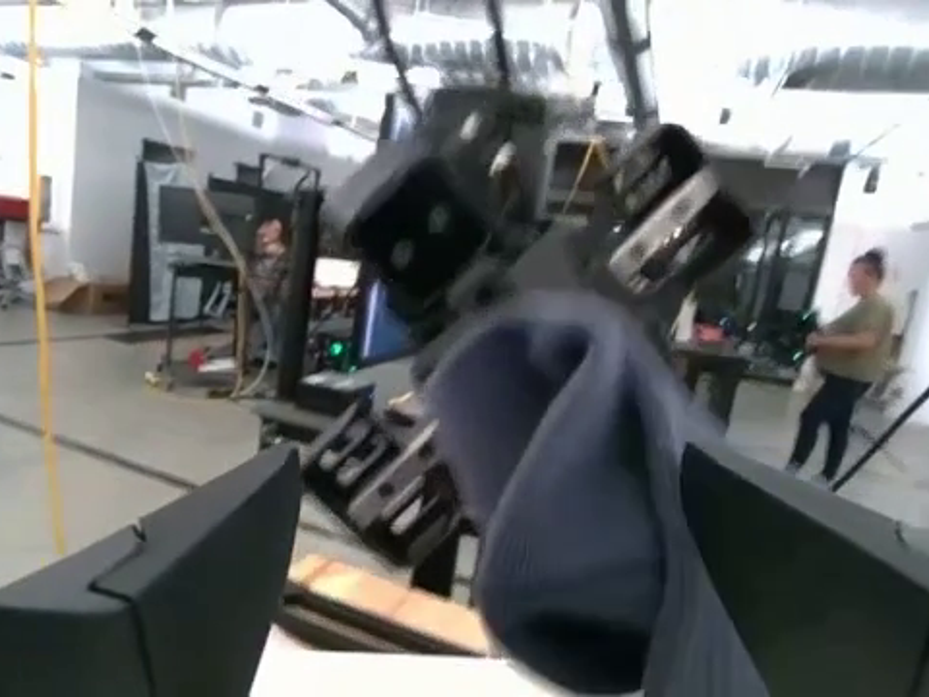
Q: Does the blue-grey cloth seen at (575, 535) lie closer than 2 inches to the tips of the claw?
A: yes
